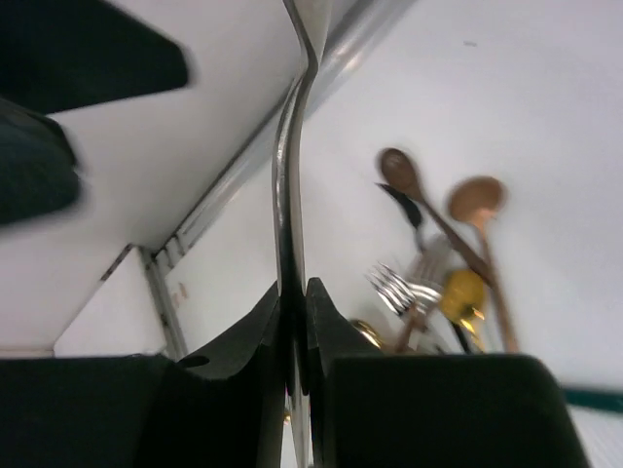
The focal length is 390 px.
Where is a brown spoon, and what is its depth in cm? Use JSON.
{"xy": [399, 171], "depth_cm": 36.8}
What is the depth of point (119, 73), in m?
0.13
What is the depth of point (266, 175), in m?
0.50
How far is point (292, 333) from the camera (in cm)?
10.1
